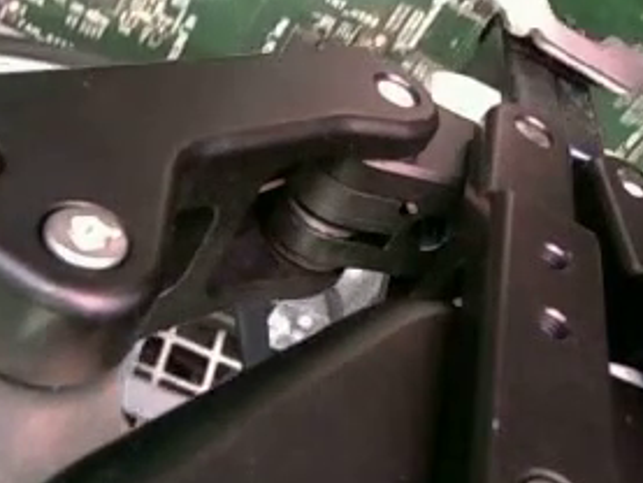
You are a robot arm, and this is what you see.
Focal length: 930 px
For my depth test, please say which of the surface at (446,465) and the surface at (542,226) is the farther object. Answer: the surface at (542,226)
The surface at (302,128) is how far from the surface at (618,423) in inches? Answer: roughly 1.7 inches
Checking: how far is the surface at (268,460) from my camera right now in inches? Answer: roughly 2.7 inches
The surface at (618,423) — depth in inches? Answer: roughly 3.4 inches
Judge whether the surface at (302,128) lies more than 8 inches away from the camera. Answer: no
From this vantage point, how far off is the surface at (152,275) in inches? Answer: roughly 2.9 inches
